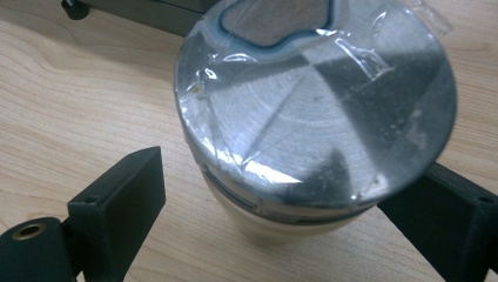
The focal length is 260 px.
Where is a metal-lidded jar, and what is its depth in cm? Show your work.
Location: (311, 112)
Edges: (181, 120), (453, 120)
Span in the image = 453 - 181 = 272 px
True span ≈ 4.8 cm
Distance from the camera = focal length × true span / span in the image = 260 × 4.8 / 272 = 4.6 cm
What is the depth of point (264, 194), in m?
0.043
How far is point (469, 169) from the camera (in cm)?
14.7
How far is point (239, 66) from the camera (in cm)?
5.0
